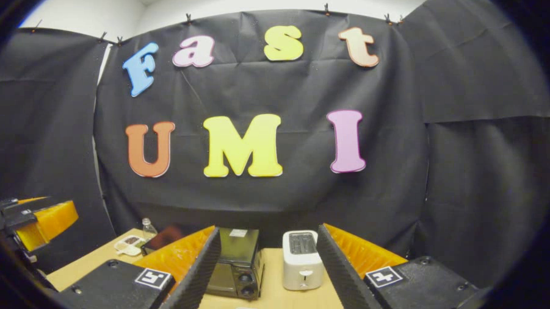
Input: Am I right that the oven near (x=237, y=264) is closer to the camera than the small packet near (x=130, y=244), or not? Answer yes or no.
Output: Yes
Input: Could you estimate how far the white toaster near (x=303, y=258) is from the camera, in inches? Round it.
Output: 18in
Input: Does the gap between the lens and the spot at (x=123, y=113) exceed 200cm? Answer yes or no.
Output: No
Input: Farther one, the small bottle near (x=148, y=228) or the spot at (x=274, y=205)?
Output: The spot at (x=274, y=205)
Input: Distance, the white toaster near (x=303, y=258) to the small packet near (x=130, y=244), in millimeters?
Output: 735mm
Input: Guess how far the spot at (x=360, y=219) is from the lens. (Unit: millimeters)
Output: 779mm
